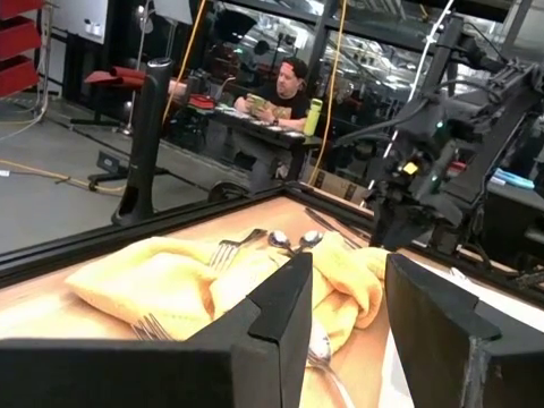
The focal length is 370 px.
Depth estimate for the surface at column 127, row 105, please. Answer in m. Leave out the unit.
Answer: 5.13
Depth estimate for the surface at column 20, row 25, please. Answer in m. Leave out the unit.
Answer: 4.40
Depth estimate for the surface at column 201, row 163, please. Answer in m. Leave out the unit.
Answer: 4.67
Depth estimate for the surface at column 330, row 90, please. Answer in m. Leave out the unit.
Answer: 3.26
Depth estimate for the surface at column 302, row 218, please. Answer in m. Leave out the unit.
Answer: 0.76
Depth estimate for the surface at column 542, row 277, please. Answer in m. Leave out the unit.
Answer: 0.65
